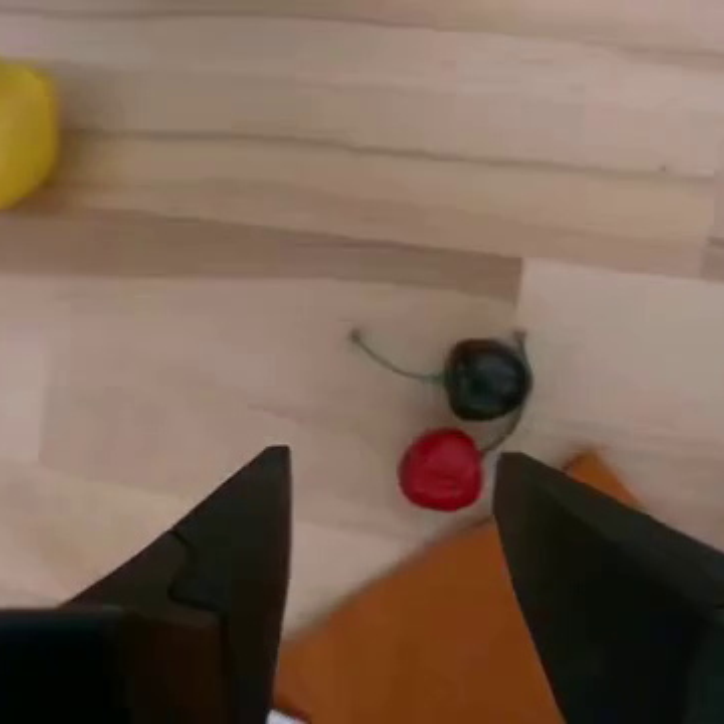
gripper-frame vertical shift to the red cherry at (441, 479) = 0.041 meters down
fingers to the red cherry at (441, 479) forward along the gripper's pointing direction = 0.068 meters
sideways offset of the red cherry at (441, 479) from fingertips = 0.023 meters right
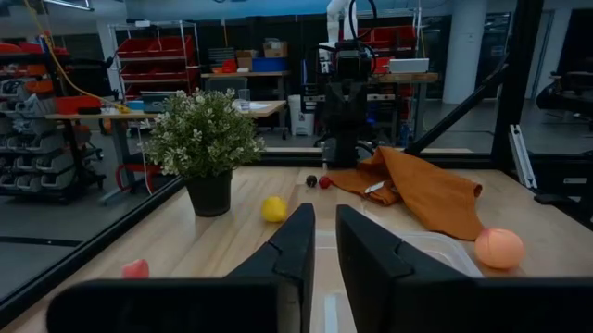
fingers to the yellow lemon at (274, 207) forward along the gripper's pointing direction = 0.347 meters
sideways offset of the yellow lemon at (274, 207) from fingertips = 0.051 meters left
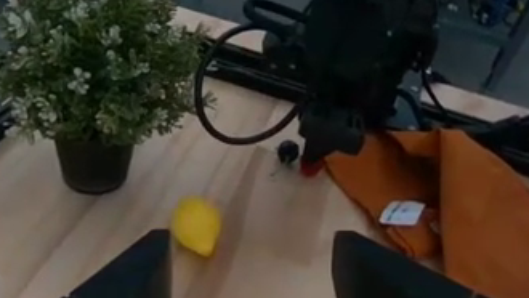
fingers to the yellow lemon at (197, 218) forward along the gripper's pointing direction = 0.321 meters
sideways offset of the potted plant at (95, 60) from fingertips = 0.094 meters left
